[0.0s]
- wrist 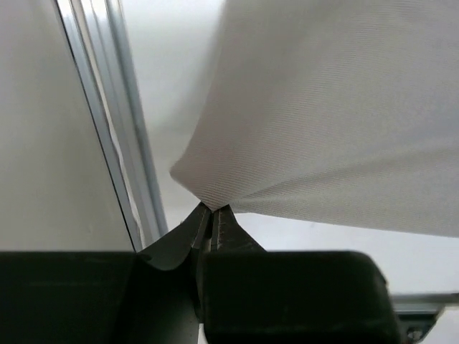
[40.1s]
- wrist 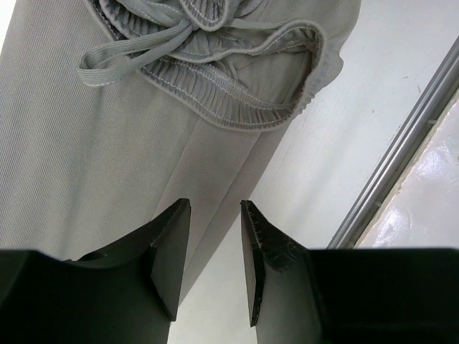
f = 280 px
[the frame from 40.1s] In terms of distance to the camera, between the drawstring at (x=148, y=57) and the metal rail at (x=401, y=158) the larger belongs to the metal rail.
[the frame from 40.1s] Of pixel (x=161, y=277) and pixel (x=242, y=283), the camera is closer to pixel (x=161, y=277).
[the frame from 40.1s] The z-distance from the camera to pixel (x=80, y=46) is 17.4 cm.
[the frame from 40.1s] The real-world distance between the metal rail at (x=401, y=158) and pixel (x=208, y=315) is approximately 24.6 cm.
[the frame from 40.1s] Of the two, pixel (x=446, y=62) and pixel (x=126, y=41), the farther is pixel (x=446, y=62).
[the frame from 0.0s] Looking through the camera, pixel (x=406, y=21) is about 17.0 cm away.
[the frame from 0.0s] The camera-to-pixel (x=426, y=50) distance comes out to 17.6 cm.
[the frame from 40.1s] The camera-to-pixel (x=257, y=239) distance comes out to 9.3 cm.
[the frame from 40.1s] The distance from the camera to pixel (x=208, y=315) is 28.6 cm.
